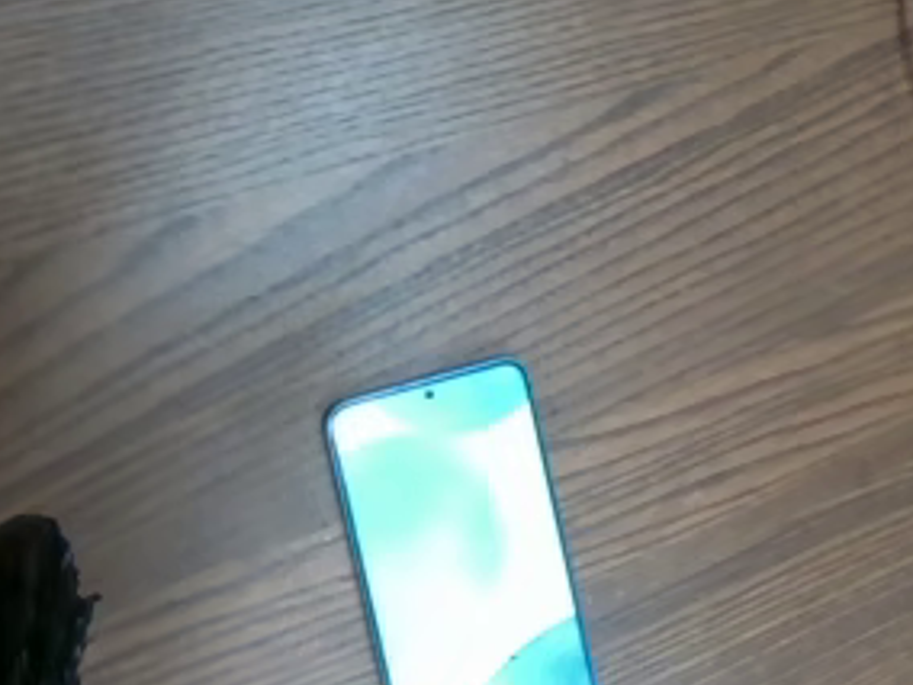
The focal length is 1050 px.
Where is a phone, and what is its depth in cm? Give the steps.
Pixel: (432, 442)
Edge pixels: (368, 606), (566, 561)
Size in the image = sqrt((566 - 368)^2 + (606 - 561)^2) = 203 px
Physical size ≈ 7.3 cm
Distance = focal length * physical size / size in the image = 1050 * 7.3 / 203 = 37.8 cm
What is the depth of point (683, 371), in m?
0.424
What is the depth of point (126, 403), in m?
0.348
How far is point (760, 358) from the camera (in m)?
0.437
